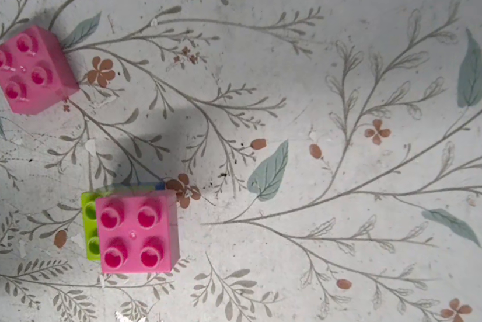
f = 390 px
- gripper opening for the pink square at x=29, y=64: 3.5 centimetres.
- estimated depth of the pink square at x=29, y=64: 20.3 centimetres.
